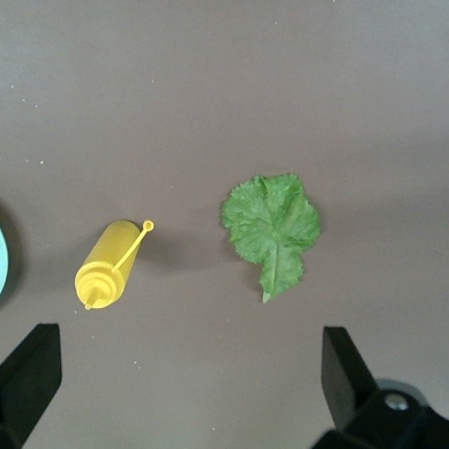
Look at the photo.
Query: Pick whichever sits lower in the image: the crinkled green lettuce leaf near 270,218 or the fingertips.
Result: In the image, the fingertips appear lower than the crinkled green lettuce leaf near 270,218.
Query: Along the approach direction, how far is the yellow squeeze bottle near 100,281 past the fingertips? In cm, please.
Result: The gripper's remaining advance to be level with the yellow squeeze bottle near 100,281 is 25.2 cm.
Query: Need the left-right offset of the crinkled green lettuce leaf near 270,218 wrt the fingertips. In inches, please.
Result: The lateral move that lines the hand up with the crinkled green lettuce leaf near 270,218 is 2.8 in right.
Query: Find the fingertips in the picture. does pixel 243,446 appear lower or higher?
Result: In the picture, pixel 243,446 appears lower than the fingertips.
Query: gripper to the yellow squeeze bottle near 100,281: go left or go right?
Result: Relative to my fingers, the yellow squeeze bottle near 100,281 is on my left.
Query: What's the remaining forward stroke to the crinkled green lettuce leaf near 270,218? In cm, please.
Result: Along where the gripper points, the separation between its tips and the crinkled green lettuce leaf near 270,218 is 39.5 cm.
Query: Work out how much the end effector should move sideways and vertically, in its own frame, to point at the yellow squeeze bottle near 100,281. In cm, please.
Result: The sideways and vertical offset from the gripper's axis to the yellow squeeze bottle near 100,281 is 10.5 cm left and 7.1 cm down.
